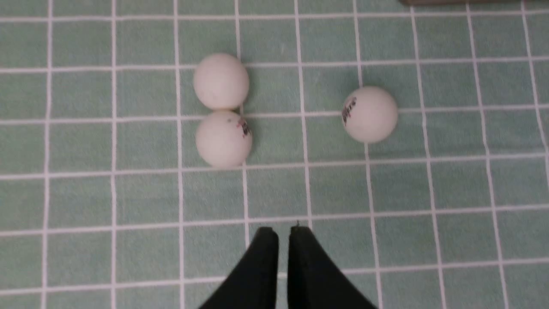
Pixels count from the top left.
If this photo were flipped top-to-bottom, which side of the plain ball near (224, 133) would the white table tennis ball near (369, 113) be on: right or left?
right
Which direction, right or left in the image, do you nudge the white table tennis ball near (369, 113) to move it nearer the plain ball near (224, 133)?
left
